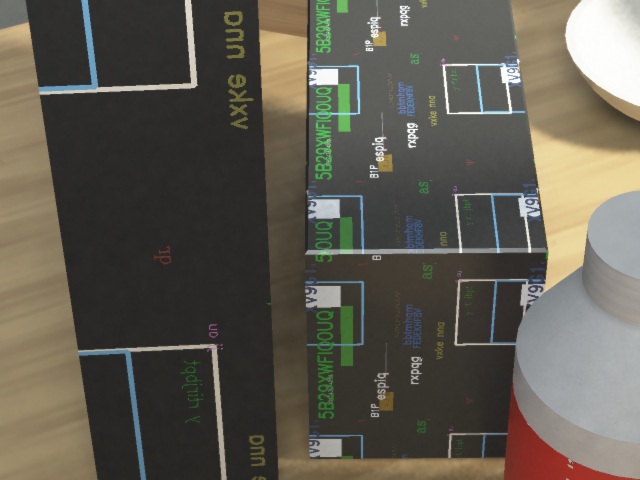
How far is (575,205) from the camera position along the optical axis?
54.5 cm

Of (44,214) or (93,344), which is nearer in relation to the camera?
(93,344)

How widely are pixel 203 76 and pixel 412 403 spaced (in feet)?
0.415

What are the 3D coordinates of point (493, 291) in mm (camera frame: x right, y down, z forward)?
(43, 13, 424)

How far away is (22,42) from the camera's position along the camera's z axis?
0.618m

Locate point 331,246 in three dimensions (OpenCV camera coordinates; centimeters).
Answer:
(0.3, 0.2, 41.7)

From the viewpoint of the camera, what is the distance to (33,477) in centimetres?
46.3

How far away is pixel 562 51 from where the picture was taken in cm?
60.9

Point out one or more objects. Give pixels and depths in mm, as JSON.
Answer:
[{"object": "box", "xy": [416, 227], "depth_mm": 422}]

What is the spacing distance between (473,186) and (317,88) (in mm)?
58

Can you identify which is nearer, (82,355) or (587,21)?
(82,355)

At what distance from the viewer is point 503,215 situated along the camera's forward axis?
1.393 ft

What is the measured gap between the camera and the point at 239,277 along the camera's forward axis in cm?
40.3

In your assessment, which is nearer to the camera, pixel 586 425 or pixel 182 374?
pixel 586 425

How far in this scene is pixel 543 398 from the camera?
373 millimetres

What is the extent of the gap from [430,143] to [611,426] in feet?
0.361

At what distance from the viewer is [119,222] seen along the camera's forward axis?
15.34 inches
